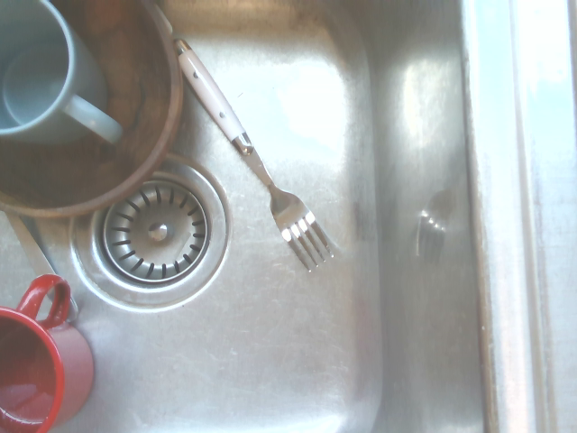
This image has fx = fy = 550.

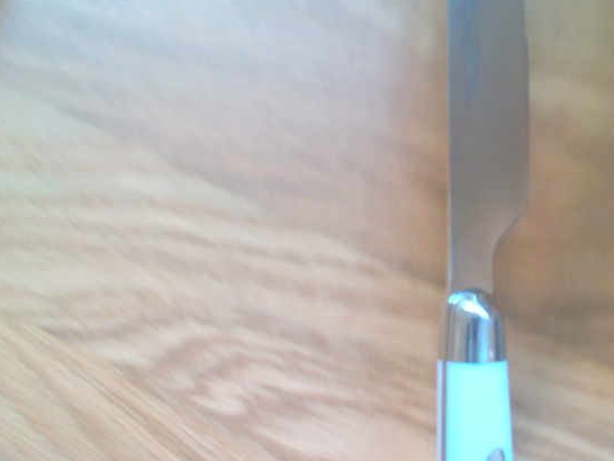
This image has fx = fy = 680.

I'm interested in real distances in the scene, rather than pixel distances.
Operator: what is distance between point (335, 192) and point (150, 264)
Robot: about 4.9 centimeters
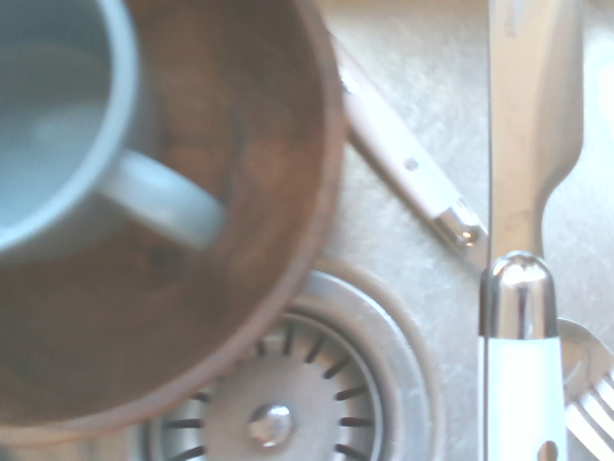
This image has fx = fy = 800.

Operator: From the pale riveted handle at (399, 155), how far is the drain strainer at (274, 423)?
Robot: about 10.0 centimeters
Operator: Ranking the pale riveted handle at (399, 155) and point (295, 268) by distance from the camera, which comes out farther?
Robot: the pale riveted handle at (399, 155)
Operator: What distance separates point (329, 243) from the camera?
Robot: about 28.0 centimeters
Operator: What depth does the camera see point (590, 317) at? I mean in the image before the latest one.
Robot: about 16.4 centimeters
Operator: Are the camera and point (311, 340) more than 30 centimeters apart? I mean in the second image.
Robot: no
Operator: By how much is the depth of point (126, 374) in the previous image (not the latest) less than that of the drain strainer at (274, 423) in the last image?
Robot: 10.9 centimeters
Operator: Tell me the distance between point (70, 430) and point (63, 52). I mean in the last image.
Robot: about 12.3 centimeters
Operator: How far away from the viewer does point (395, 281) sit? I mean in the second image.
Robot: about 16.7 centimeters
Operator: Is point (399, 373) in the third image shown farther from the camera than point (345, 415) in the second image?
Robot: yes
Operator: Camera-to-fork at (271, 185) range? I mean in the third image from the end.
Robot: about 40.8 centimeters
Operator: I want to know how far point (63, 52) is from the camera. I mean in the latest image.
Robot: about 26.6 centimeters
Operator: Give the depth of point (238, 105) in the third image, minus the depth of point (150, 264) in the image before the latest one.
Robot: 10.2 centimeters
